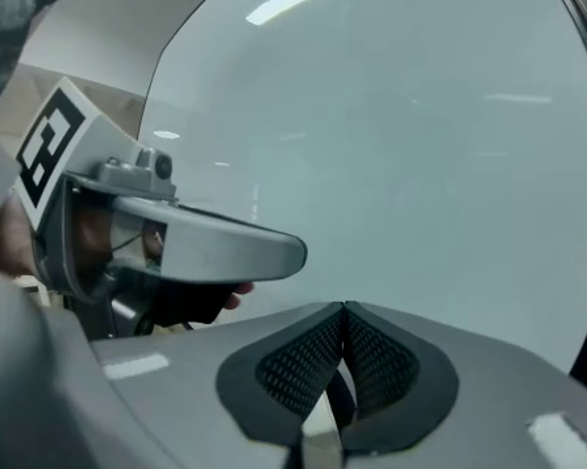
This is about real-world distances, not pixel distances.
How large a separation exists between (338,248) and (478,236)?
0.322ft

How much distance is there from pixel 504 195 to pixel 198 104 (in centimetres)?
42.0

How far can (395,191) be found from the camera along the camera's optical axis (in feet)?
0.38

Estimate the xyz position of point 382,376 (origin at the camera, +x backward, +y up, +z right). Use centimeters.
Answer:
(-7.4, -6.4, 3.5)

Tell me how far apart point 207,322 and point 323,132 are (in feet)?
0.54

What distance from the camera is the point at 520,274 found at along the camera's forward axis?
0.07 metres

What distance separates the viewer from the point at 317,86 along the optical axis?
0.484 feet

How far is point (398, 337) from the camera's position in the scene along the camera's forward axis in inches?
2.62

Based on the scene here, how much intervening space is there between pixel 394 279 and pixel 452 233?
50mm

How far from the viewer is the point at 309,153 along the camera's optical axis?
16.0 cm

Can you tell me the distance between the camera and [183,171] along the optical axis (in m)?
0.33

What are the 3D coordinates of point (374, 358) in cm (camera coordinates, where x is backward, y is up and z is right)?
(-7.8, -5.7, 3.3)

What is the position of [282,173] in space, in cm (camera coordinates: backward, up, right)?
(-18.3, 5.7, -1.2)

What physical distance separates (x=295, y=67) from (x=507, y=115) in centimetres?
19.0

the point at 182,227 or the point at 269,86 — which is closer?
the point at 182,227

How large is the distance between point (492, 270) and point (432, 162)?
0.257 feet

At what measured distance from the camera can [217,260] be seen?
99 mm

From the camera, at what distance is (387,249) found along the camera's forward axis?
0.13 m

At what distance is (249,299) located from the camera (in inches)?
9.40

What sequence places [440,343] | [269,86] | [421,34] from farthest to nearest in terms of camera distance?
[269,86], [421,34], [440,343]

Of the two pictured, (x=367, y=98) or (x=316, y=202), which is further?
(x=316, y=202)

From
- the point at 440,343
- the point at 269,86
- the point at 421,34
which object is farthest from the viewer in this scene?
the point at 269,86

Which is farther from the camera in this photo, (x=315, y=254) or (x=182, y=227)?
(x=315, y=254)
